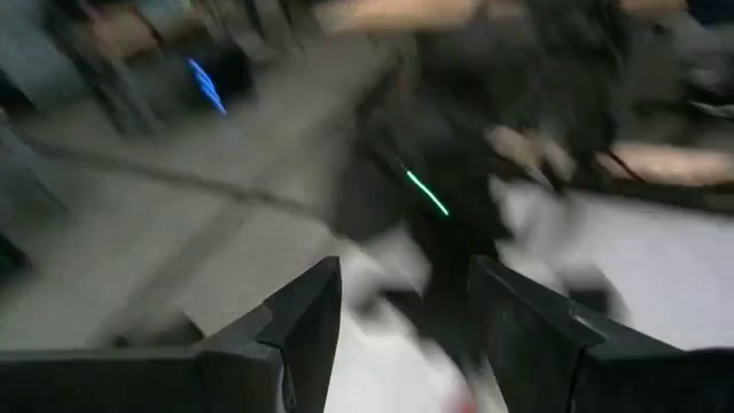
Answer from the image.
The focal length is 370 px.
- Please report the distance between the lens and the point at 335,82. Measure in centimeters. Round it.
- 339 centimeters
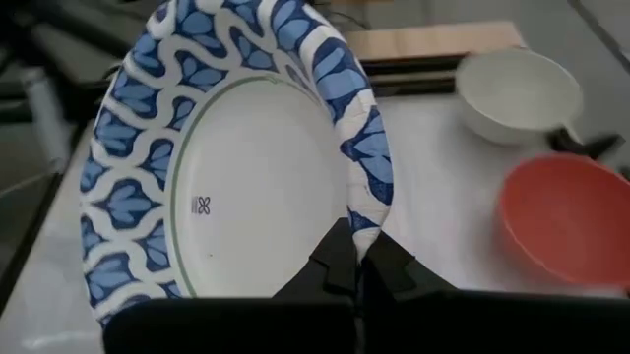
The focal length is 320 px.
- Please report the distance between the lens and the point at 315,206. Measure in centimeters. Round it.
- 14 centimeters
